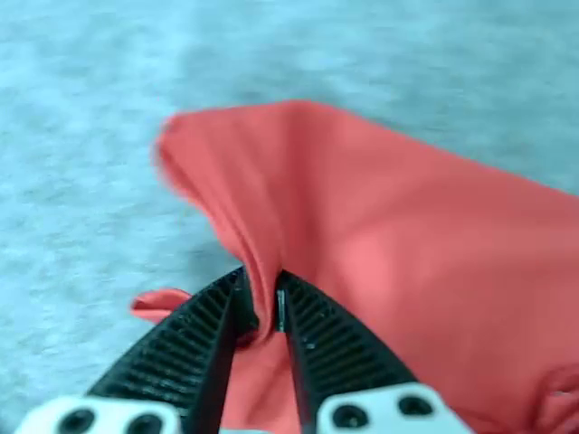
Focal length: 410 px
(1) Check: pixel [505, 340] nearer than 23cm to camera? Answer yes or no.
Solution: Yes.
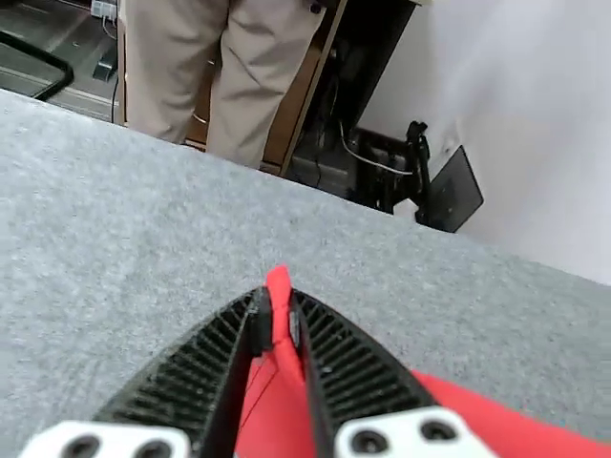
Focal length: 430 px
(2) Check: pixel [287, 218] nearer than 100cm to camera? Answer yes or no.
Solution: Yes.
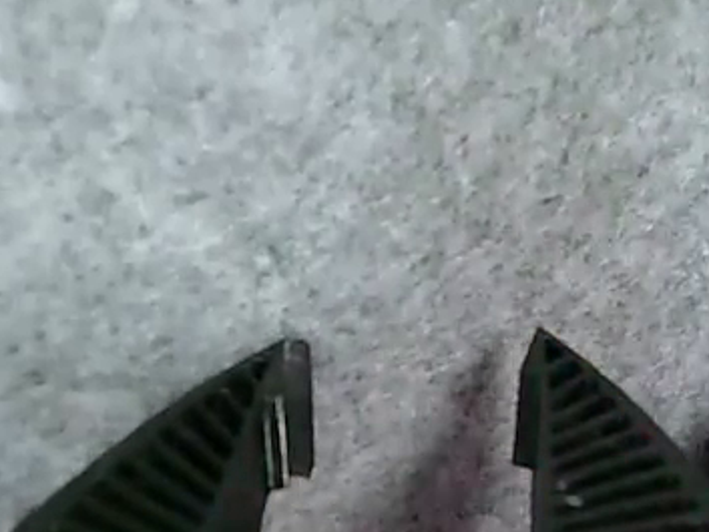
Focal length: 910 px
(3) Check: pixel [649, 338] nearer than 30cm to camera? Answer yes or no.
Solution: Yes.
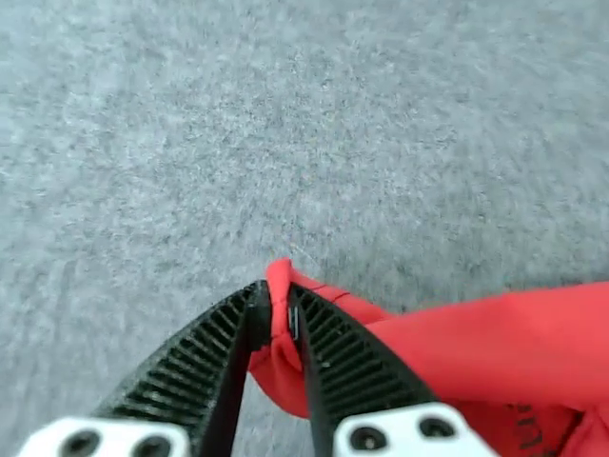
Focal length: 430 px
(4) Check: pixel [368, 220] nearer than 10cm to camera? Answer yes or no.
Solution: No.
